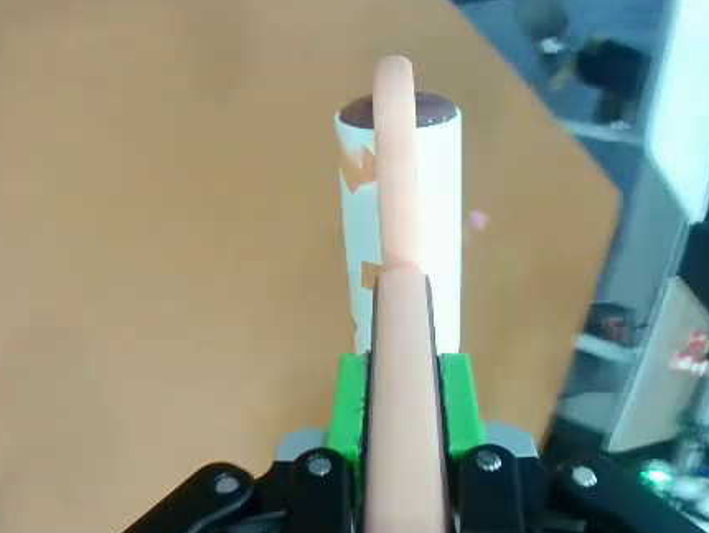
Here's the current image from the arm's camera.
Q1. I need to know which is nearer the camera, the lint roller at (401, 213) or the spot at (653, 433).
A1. The lint roller at (401, 213).

